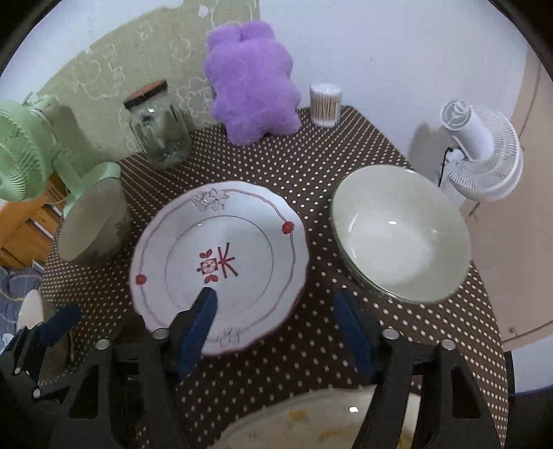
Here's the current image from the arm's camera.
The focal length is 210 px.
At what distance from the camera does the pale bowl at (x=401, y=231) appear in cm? 18.0
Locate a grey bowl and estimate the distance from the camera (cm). (x=92, y=221), 21.5 cm
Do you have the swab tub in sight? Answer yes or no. yes
